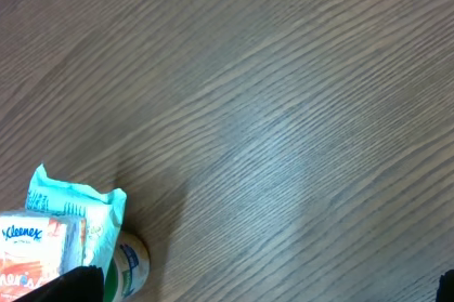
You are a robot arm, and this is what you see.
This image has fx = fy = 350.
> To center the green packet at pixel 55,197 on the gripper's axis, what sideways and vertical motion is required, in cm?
You'd move 15.7 centimetres to the left and 6.0 centimetres down.
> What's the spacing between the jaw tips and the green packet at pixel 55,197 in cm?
Estimated at 22.2 centimetres.
